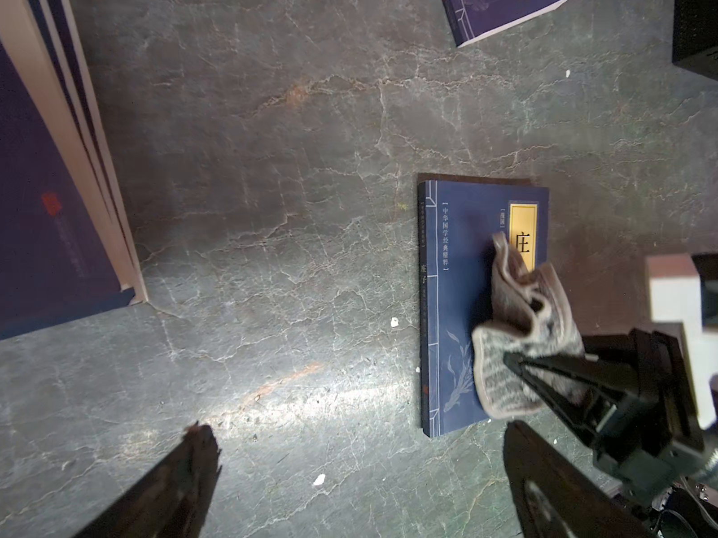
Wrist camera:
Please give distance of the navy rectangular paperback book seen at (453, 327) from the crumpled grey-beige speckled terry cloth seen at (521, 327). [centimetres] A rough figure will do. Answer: 5 centimetres
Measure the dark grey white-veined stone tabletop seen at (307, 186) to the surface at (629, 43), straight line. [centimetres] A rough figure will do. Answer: 40 centimetres
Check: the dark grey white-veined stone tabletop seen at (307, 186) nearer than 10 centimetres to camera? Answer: no
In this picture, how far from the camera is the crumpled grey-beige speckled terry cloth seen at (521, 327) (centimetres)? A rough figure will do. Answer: 22 centimetres
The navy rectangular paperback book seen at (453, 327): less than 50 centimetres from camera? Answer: yes
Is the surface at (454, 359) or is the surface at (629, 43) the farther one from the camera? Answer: the surface at (629, 43)
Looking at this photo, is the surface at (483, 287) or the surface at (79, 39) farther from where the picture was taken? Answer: the surface at (483, 287)
